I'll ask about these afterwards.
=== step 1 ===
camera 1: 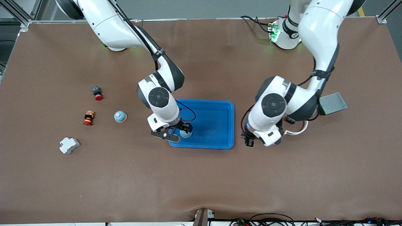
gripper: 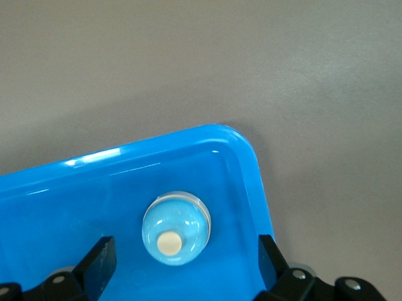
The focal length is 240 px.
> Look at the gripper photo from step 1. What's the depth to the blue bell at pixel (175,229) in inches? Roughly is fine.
About 8 inches.
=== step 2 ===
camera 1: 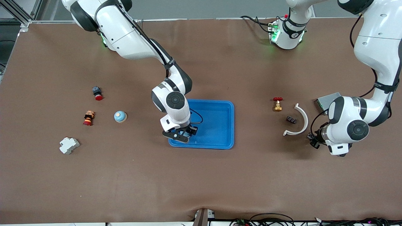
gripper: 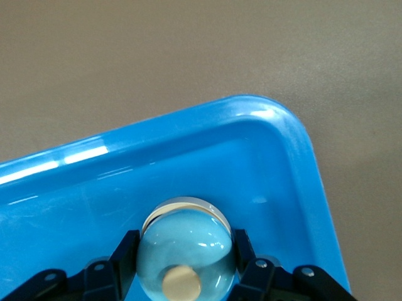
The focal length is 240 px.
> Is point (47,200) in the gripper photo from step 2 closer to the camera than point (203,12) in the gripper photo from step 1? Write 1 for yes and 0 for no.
1
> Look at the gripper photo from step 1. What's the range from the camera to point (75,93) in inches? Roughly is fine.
About 9 inches.
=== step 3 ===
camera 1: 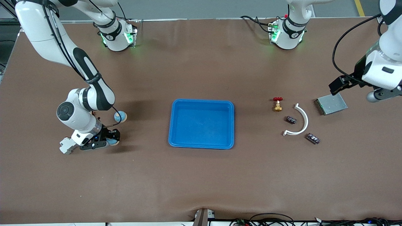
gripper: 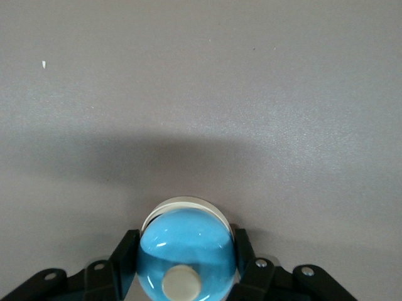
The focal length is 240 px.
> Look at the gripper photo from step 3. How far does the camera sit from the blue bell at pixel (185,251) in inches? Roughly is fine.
About 5 inches.
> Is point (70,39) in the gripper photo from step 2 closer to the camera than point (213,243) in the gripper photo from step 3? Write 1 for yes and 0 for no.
0
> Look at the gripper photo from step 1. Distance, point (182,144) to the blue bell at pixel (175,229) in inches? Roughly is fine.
About 3 inches.
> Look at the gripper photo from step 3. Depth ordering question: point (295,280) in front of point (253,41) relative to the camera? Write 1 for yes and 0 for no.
1
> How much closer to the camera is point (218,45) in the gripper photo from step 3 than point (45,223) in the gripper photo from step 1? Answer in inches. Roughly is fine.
4 inches.
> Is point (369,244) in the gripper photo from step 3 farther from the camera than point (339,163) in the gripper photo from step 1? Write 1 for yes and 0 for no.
0
